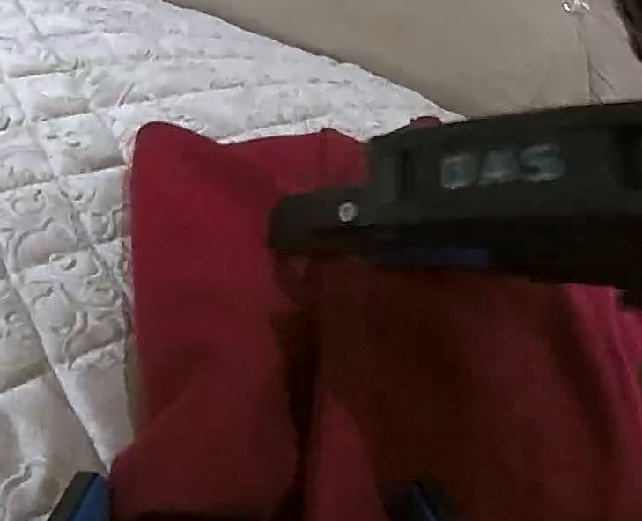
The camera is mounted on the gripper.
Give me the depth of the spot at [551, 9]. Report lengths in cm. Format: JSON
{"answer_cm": 34.2}
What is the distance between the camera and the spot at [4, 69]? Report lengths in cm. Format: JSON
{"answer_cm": 21.2}
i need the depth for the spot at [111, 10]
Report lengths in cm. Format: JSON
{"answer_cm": 29.8}
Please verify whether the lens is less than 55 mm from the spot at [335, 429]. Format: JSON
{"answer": false}
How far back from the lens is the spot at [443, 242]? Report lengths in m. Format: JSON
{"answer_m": 0.099}
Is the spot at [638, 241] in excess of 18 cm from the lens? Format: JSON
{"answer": false}
